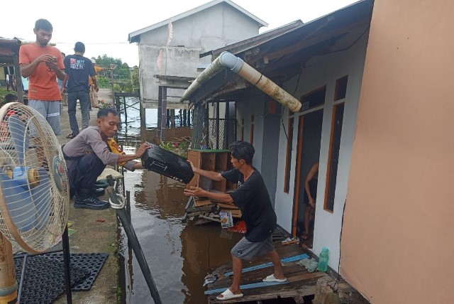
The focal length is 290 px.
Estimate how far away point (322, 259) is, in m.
4.465
